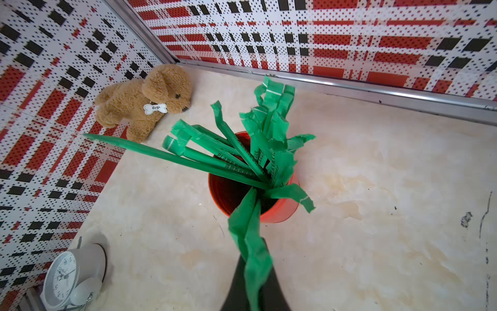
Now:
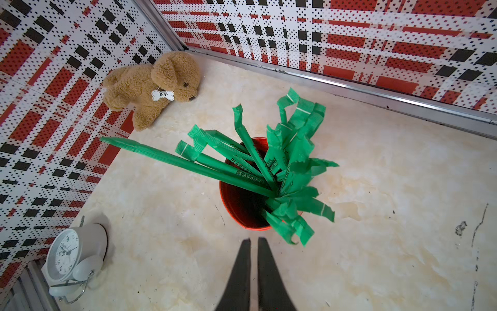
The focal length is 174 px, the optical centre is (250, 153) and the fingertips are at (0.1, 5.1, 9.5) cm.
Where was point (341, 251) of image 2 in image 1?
[344, 253]
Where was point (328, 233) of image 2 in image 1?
[330, 235]
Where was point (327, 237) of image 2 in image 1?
[329, 239]
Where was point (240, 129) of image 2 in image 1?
[222, 125]
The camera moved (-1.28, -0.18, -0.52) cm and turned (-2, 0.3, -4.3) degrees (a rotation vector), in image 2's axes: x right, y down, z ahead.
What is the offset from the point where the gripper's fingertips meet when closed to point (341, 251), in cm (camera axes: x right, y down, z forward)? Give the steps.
In image 1: (344, 253)
Lens distortion: small
With the camera's turn undone = (344, 253) rotated by (2, -0.3, 4.3) degrees = (334, 251)
Shift in x = 334 - 341 = -7 px, too small to triangulate
Depth by eye ~ 28.8 cm
Right of the camera ~ 15.0 cm
Down from the camera ~ 15.1 cm
From the fingertips = (right, down, depth) - fingertips = (15.0, 15.1, 28.8) - (0.1, 5.1, 9.5) = (14.9, 10.0, 19.3) cm
Is that point where the fingertips would close? no
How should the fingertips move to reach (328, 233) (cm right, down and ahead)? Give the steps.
In image 1: (330, 235)
Lens distortion: small
With the camera's turn undone = (330, 235) rotated by (2, -0.3, 4.3) degrees = (322, 233)
Shift in x = 322 - 328 = -6 px, too small to triangulate
Depth by eye ~ 30.2 cm
Right of the camera ~ 13.6 cm
Down from the camera ~ 12.9 cm
From the fingertips = (right, down, depth) - fingertips = (13.6, 12.9, 30.2) - (0.1, 5.1, 9.5) = (13.5, 7.8, 20.7) cm
Is that point where the fingertips would close? no
